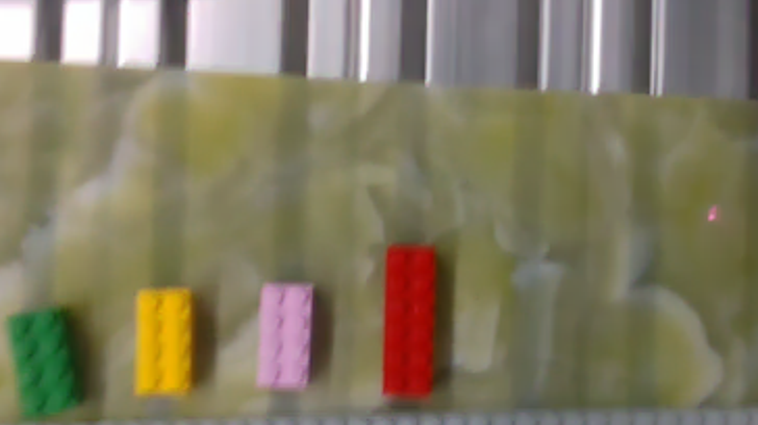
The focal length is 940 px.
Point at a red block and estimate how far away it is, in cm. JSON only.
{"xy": [411, 321], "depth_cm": 29.8}
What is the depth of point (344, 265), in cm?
30.7
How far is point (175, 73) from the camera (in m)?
0.30
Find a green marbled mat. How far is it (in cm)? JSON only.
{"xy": [609, 234], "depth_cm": 31.4}
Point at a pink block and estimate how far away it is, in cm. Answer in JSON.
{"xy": [288, 338], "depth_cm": 29.5}
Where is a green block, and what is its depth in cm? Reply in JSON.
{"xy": [46, 361], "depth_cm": 29.0}
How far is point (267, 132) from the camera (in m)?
0.31
